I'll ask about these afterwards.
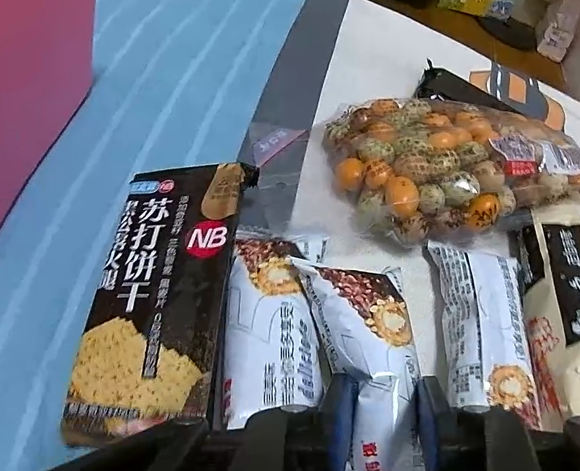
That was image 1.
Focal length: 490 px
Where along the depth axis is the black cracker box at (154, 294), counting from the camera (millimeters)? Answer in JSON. {"result_mm": 159}
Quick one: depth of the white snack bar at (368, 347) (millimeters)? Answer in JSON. {"result_mm": 139}
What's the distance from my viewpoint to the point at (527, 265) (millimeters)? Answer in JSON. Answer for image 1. {"result_mm": 205}
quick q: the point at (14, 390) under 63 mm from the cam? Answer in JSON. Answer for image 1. {"result": false}
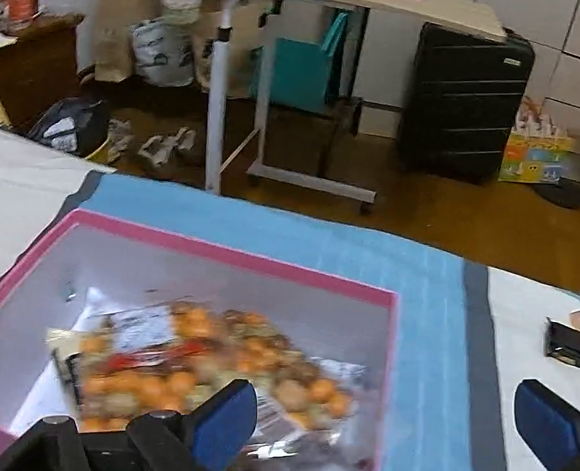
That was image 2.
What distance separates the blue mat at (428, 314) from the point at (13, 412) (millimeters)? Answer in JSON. {"result_mm": 414}
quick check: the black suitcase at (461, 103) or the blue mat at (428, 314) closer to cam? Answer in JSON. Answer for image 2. {"result": "blue mat"}
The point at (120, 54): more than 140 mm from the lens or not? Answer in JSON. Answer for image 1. {"result": true}
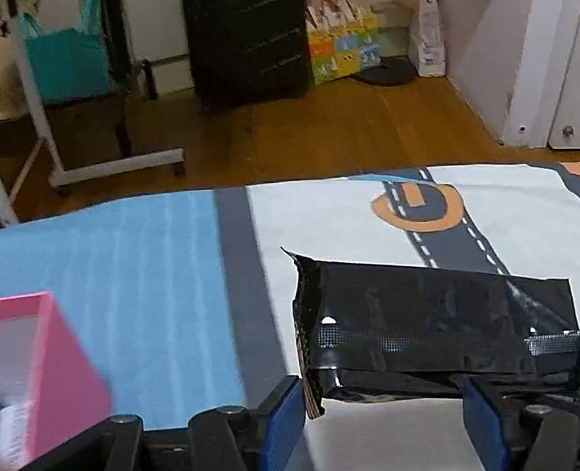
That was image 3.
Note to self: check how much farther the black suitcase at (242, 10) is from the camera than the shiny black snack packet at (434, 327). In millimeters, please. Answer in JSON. {"result_mm": 1150}
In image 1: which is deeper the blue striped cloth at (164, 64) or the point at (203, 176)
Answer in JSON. {"result": "blue striped cloth at (164, 64)"}
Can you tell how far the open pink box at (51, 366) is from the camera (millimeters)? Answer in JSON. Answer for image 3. {"result_mm": 227}
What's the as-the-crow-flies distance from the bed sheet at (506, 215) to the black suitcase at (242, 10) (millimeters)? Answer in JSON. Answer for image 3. {"result_mm": 1143}
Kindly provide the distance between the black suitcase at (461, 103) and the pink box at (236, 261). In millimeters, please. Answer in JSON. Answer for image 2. {"result_mm": 1288}
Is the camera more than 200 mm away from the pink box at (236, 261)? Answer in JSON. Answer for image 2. {"result": true}
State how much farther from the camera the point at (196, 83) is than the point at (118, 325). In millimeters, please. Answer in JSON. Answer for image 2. {"result_mm": 1297}
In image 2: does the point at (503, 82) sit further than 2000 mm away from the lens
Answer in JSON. {"result": false}
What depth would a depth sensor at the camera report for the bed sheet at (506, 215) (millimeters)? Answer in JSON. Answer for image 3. {"result_mm": 420}
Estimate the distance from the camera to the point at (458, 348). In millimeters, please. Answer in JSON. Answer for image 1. {"result_mm": 158}
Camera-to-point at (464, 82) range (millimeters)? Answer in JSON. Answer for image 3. {"result_mm": 1487}
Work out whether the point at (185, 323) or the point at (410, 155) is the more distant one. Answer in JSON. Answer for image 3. {"result": "point at (410, 155)"}
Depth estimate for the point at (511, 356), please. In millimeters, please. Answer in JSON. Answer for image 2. {"result_mm": 457}
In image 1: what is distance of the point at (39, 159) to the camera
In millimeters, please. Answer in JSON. {"result_mm": 216}
